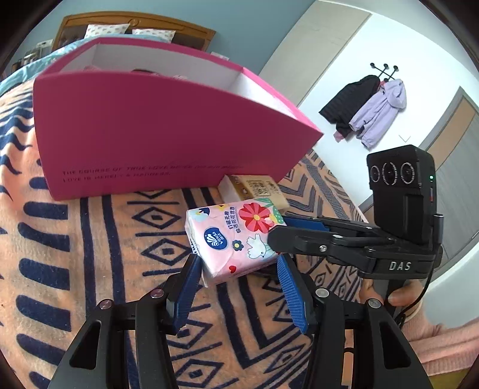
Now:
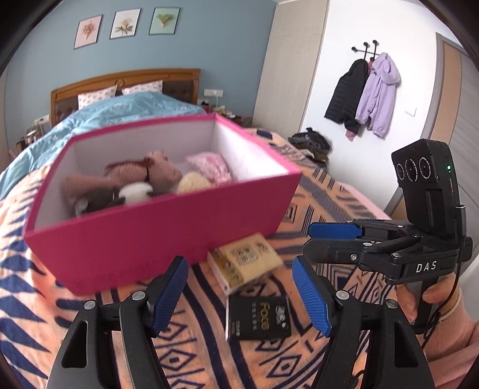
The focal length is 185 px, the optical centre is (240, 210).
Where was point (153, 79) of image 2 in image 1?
[167, 28]
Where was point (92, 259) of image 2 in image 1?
[110, 137]
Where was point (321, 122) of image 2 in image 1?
[314, 115]
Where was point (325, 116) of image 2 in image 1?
[320, 112]
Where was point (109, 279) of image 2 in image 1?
[109, 178]
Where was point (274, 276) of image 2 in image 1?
hidden
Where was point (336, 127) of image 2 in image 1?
[327, 124]
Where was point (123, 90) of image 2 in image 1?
[134, 30]
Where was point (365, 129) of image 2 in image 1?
[355, 136]
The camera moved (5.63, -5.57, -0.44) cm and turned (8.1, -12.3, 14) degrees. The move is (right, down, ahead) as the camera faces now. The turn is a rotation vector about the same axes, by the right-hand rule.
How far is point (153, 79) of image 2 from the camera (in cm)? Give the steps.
Match in image 1: (167, 28)
Lens distortion: too large to triangulate
Estimated depth ≈ 142.3 cm
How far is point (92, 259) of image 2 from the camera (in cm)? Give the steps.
Match in image 1: (110, 137)
Lens distortion: too large to triangulate
Estimated depth ≈ 11.7 cm
